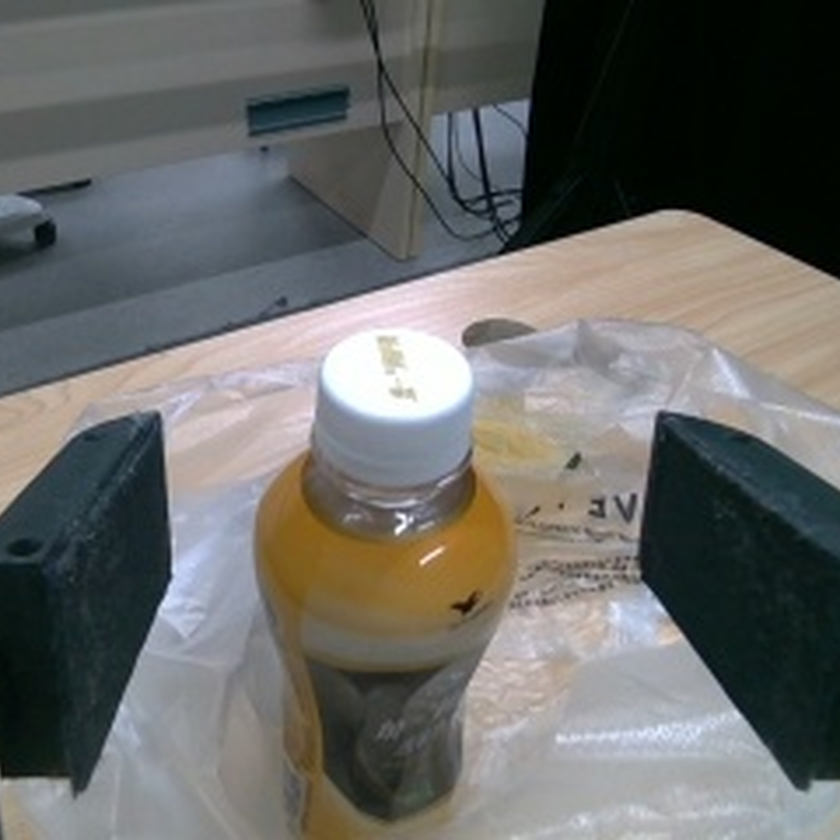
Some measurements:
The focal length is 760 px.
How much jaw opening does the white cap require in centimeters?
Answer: 2.8 cm or so.
